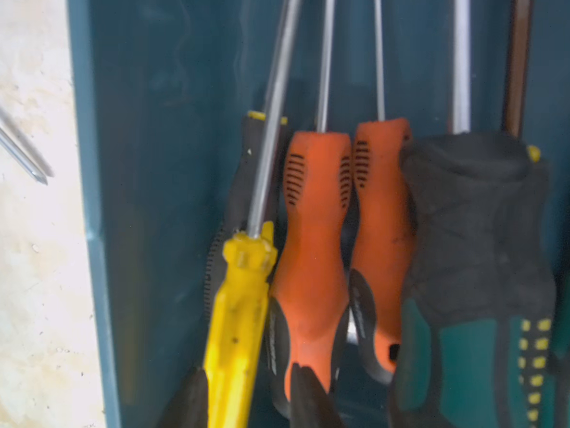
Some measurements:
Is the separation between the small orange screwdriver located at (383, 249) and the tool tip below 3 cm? no
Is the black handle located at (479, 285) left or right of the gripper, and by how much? 0.054 m right, approximately.
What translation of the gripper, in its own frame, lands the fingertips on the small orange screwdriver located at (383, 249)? Move the gripper 0.039 m right, 0.029 m up and 0.017 m forward.
